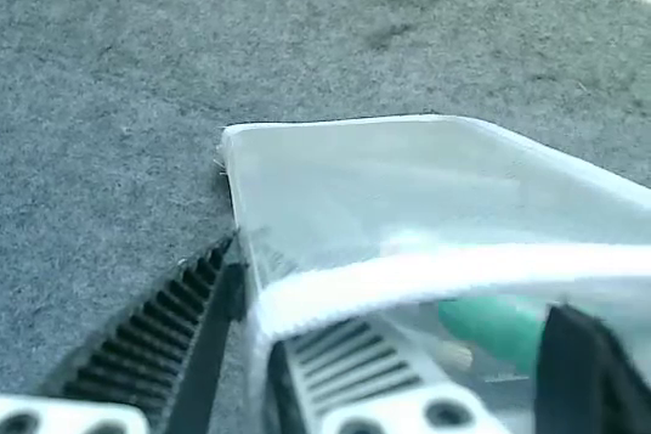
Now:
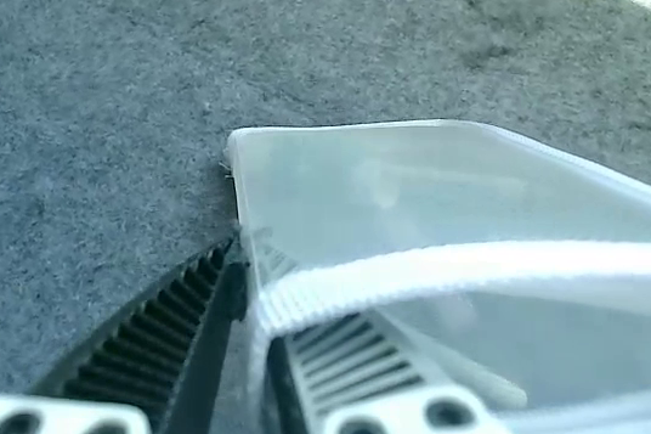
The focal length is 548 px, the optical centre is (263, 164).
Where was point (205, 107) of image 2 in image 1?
[123, 131]
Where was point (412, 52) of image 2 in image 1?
[318, 44]
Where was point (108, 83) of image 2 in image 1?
[23, 124]
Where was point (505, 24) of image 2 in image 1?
[403, 2]
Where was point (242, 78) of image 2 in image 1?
[157, 96]
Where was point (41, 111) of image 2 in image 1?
out of view
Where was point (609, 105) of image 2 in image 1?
[509, 62]
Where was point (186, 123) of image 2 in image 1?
[107, 151]
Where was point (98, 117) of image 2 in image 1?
[19, 159]
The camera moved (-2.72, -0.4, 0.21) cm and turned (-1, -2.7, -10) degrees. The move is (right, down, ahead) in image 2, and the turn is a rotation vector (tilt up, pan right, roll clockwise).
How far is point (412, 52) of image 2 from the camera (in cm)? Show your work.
Same point in image 1: (318, 44)
Lens distortion: small
Without the rotation = (318, 44) rotated by (1, 2.7, 10) degrees = (365, 47)
Shift in x = 365 - 412 = -47 px
Pixels from centre = 365 - 263 = 102 px
Depth = (focal length * move right - pixels from centre * move ahead) / shift = (548 * (-2.72) - 102 * 0.21) / (-47) = (-1490.56 - 21.42) / (-47) = -1511.98 / (-47) = 32.2 cm
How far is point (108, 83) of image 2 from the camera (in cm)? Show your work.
Same point in image 1: (23, 124)
Lens distortion: small
Without the rotation = (23, 124) rotated by (1, 2.7, 10) degrees = (64, 77)
Shift in x = 64 - 108 = -44 px
Pixels from centre = 64 - 263 = -199 px
Depth = (focal length * move right - pixels from centre * move ahead) / shift = (548 * (-2.72) - (-199) * 0.21) / (-44) = (-1490.56 - (-41.79)) / (-44) = -1448.77 / (-44) = 32.9 cm
